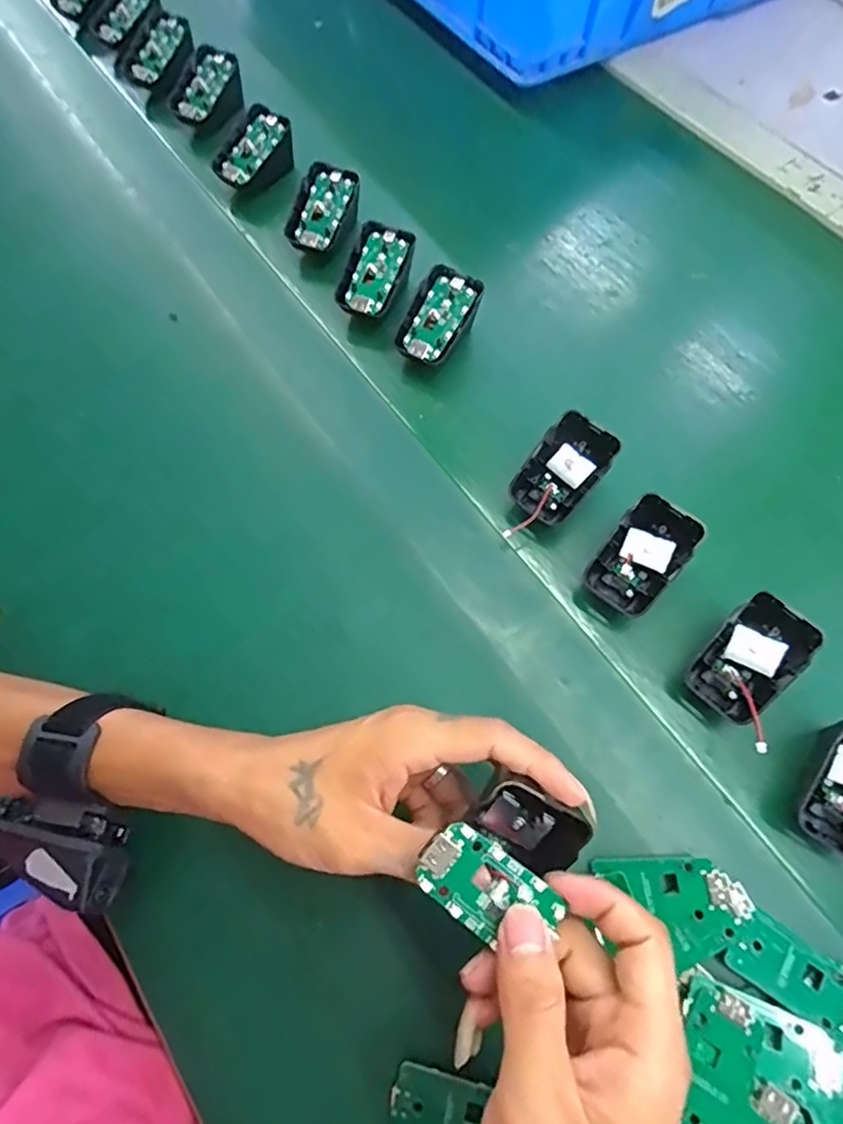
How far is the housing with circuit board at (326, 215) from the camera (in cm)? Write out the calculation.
Edges: (339, 168), (308, 253)
Real size ≈ 7.3 cm
Size in pixels = √((339 − 308)² + (253 − 168)²) = 90 px
Focal length ≈ 600 px
Depth = focal length × real size ÷ size in pixels = 600 × 7.3 ÷ 90 = 48.7 cm
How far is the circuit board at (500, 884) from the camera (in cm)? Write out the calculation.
Edges: (434, 836), (555, 938)
Real size ≈ 6.1 cm
Size in pixels = √((555 − 434)² + (938 − 836)²) = 158 px
Depth = focal length × real size ÷ size in pixels = 600 × 6.1 ÷ 158 = 23.2 cm
